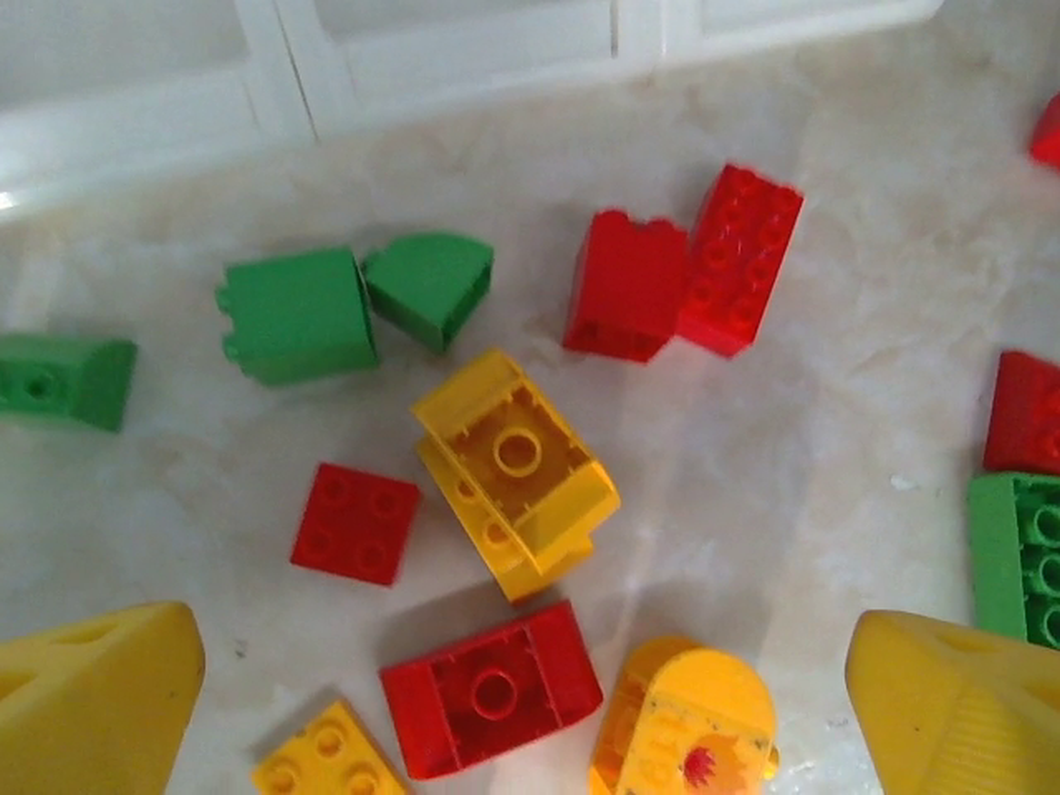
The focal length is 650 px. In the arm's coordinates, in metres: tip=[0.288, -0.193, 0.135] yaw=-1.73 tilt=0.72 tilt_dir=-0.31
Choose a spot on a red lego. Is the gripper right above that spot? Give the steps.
Red lego: at (509, 686)
Where the gripper would land: (472, 604)
Offset right in the picture: about 0.011 m
Offset up in the picture: about -0.023 m
Picture right, in the arm's axes = (cos(yaw), sin(yaw)) = (cos(-1.73), sin(-1.73)) = (-0.159, -0.987)
Picture up, in the arm's axes = (-sin(yaw), cos(yaw)) = (0.987, -0.159)
Move = offset right * picture right + offset up * picture up = 0.011 * (-0.159, -0.987) + (-0.023) * (0.987, -0.159) = (-0.024, -0.007) m
Target = tip + move = (0.288, -0.193) + (-0.024, -0.007) = (0.264, -0.200) m
Length of the move = sqrt((-0.024)^2 + (-0.007)^2) = 0.025 m
Lined up (within 0.02 m)? 0.025 >= 0.02, so no
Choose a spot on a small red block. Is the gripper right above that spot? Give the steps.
Small red block: at (741, 236)
Where the gripper would land: (472, 604)
Offset right in the picture: about 0.089 m
Offset up in the picture: about 0.124 m
Picture right, in the arm's axes = (cos(yaw), sin(yaw)) = (cos(-1.73), sin(-1.73)) = (-0.159, -0.987)
Picture up, in the arm's axes = (-sin(yaw), cos(yaw)) = (0.987, -0.159)
Move = offset right * picture right + offset up * picture up = 0.089 * (-0.159, -0.987) + 0.124 * (0.987, -0.159) = (0.108, -0.108) m
Target = tip + move = (0.288, -0.193) + (0.108, -0.108) = (0.396, -0.301) m
Length of the move = sqrt(0.108^2 + (-0.108)^2) = 0.153 m
Lined up (within 0.02 m)? 0.153 >= 0.02, so no
